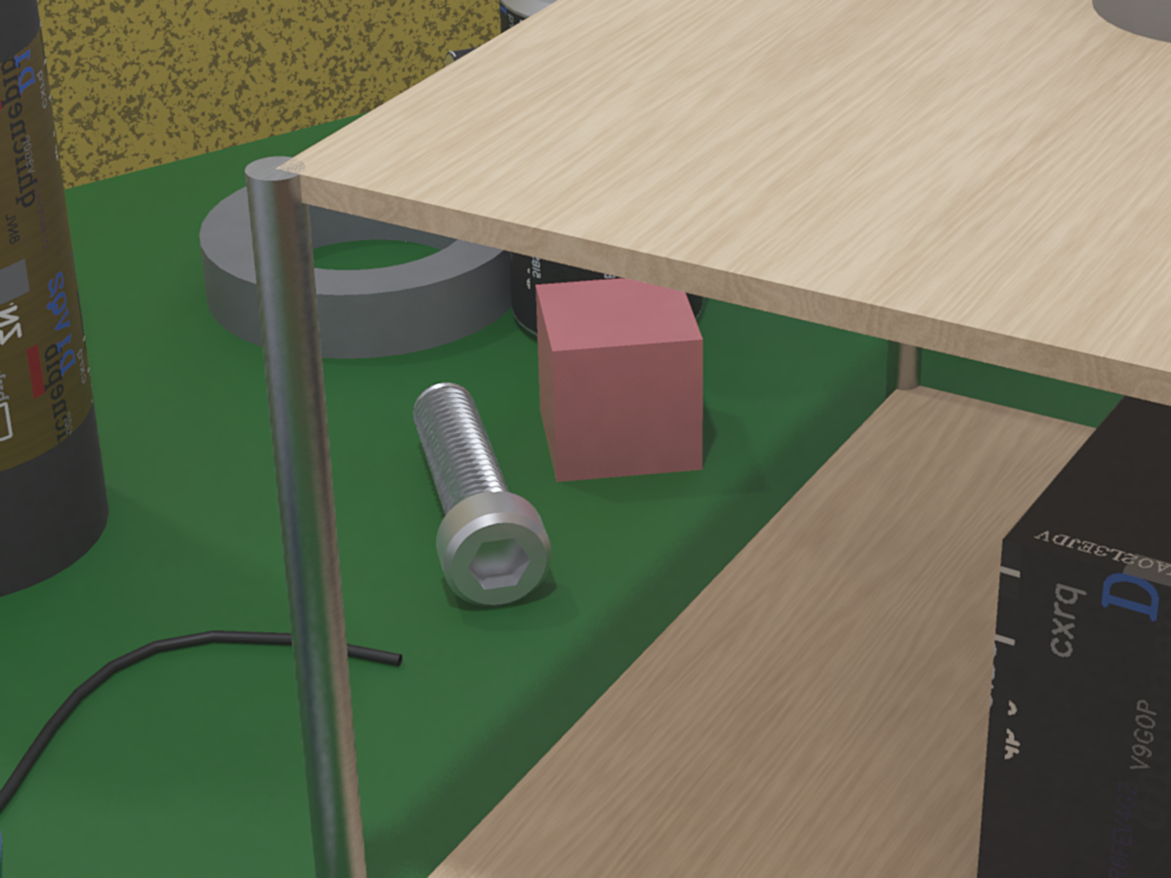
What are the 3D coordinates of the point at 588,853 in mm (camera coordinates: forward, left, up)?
(579, -1, -99)

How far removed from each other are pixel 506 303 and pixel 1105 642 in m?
0.365

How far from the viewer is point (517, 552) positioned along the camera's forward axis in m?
0.681

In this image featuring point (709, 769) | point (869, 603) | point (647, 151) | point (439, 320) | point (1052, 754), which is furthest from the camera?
point (439, 320)

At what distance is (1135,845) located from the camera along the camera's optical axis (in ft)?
1.761

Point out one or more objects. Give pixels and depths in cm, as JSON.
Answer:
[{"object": "bolt", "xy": [478, 505], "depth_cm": 67.2}]

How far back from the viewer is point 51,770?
621 millimetres

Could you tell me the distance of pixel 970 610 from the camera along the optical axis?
665mm

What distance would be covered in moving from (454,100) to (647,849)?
0.198 meters

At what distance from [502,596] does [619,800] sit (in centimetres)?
9.9

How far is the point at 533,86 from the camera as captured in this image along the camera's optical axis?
19.08 inches

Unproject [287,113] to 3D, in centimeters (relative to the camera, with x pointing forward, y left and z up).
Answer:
(133.9, 16.6, 18.1)

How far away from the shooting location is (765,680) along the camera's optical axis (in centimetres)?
63.9

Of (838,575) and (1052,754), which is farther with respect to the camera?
(838,575)

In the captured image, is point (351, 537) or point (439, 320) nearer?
point (351, 537)

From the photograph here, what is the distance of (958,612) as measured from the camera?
0.665 metres

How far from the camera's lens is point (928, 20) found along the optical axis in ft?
1.680

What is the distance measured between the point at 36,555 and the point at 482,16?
2.459ft
